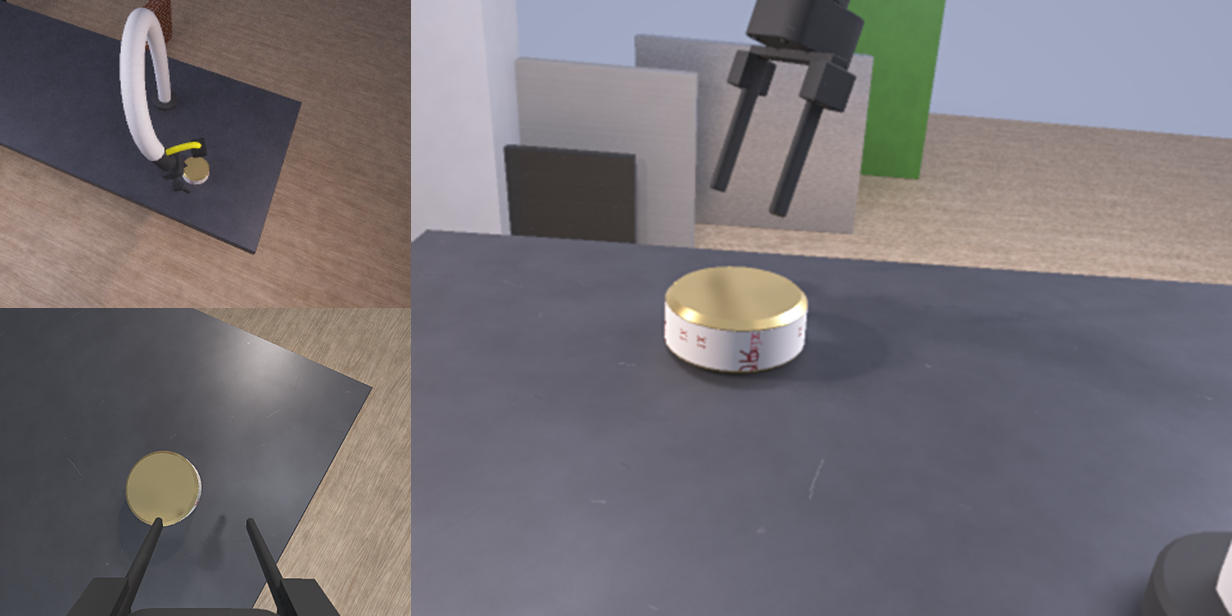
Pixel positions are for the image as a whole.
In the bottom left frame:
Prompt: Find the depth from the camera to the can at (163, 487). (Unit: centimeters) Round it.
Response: The depth is 21 centimeters.

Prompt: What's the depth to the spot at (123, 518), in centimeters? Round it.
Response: Roughly 24 centimeters from the viewpoint.

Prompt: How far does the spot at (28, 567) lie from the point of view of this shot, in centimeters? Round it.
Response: Estimated at 25 centimeters.

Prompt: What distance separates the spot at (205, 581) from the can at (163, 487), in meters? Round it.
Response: Approximately 0.12 meters.

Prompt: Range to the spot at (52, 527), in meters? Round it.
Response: Estimated at 0.25 meters.

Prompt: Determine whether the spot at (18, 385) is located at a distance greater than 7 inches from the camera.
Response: yes

